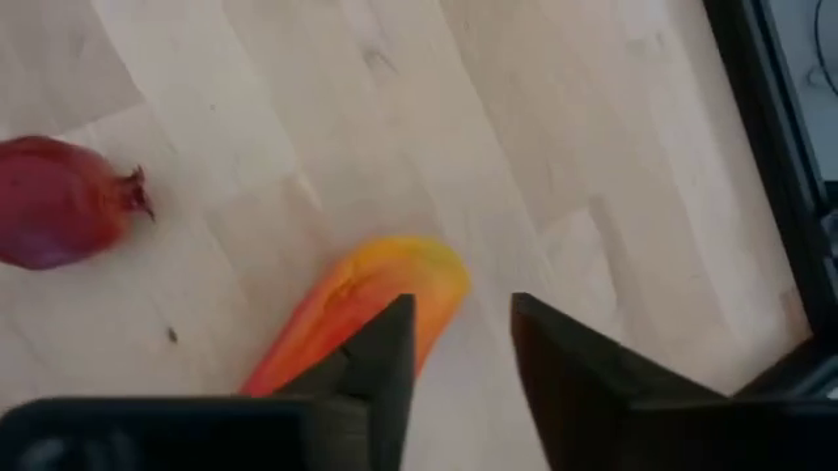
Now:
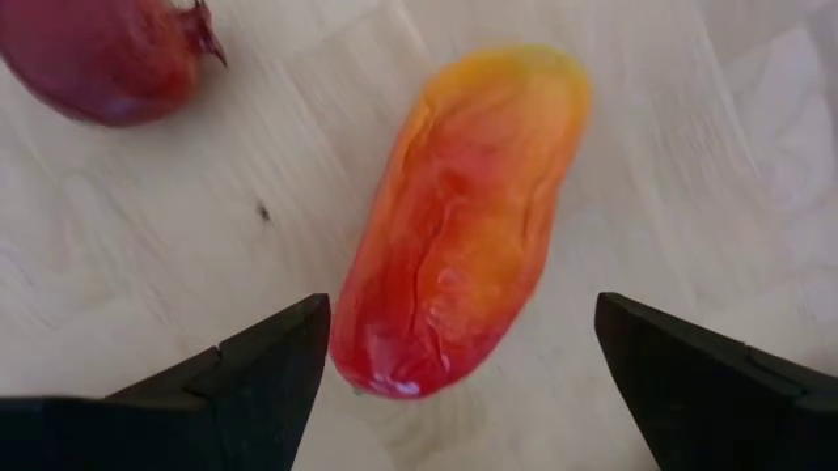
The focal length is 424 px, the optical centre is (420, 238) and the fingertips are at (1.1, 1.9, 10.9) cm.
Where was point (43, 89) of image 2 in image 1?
out of view
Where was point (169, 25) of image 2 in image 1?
[108, 189]
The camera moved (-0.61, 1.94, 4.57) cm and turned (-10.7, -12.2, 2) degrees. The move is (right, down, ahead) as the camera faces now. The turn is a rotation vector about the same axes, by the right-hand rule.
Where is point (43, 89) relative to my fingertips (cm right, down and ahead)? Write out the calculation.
Match in image 1: out of view, so can't triangulate
Estimated depth ≈ 11.6 cm
Right of the camera = (x - centre x) × depth / focal length = (43 - 420) × 11.6 / 424 = -10.3 cm
Down from the camera = (y - centre y) × depth / focal length = (89 - 238) × 11.6 / 424 = -4.1 cm
From the fingertips = (right, down, depth) - fingertips = (-10.3, -4.1, 11.6) - (1.1, 1.9, 10.9) = (-11.4, -6.0, 0.7) cm
Is that point where the fingertips would close? no
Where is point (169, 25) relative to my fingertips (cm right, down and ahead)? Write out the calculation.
Match in image 1: (108, 189)
Lens distortion: small
With the camera's turn undone = (108, 189) rotated by (10.7, 12.2, -2) degrees = (220, 126)
Parallax in y = 126 - 25 = 101 px
Pixels from centre = 126 - 238 = -112 px
Depth = (focal length × move down - pixels from centre × move ahead) / parallax = (424 × 1.94 - (-112) × 4.57) / 101 = (822.56 - (-511.84)) / 101 = 1334.4 / 101 = 13.2 cm
Right of the camera ≈ -7.9 cm
Down from the camera ≈ -6.7 cm
From the fingertips = (right, down, depth) - fingertips = (-7.9, -6.7, 13.2) - (1.1, 1.9, 10.9) = (-9.0, -8.6, 2.3) cm
Is that point where the fingertips would close? no
